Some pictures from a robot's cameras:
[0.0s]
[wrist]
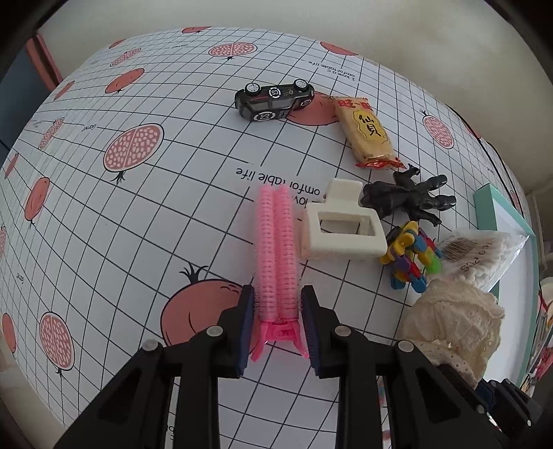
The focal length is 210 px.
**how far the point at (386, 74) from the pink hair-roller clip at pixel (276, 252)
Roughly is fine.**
0.35 meters

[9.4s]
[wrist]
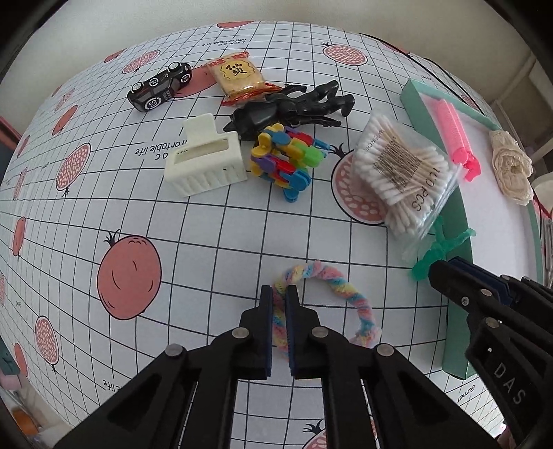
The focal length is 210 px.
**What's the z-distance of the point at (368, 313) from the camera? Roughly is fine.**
0.13 meters

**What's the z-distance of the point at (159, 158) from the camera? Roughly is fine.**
0.15 meters

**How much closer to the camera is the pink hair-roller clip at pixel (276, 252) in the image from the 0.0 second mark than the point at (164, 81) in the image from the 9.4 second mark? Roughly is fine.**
0.03 meters

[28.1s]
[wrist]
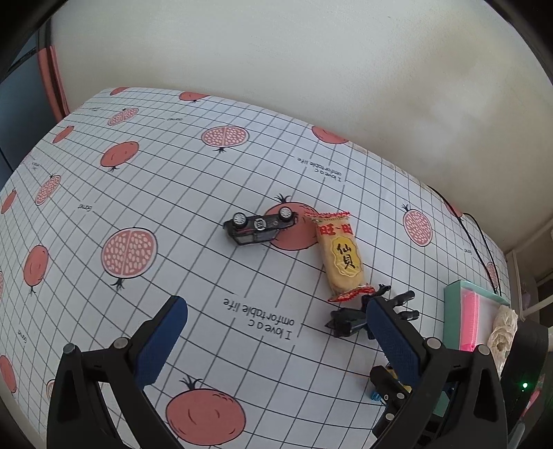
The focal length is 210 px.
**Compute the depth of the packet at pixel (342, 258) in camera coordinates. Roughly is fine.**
0.19 meters

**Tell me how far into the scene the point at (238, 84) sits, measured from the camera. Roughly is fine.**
0.38 meters

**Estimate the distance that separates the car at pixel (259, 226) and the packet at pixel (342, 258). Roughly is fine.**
0.08 meters

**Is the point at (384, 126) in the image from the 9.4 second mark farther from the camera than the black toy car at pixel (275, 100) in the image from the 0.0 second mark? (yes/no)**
No

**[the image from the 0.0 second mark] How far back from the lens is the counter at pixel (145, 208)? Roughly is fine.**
0.15 meters

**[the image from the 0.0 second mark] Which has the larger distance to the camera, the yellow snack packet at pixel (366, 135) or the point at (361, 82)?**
The point at (361, 82)

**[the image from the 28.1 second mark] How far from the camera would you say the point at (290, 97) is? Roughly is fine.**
0.37 meters

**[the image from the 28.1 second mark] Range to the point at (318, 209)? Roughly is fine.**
0.25 meters

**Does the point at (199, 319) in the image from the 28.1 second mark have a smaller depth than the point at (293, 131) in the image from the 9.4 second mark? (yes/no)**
No

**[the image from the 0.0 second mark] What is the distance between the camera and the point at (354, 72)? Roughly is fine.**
0.22 meters

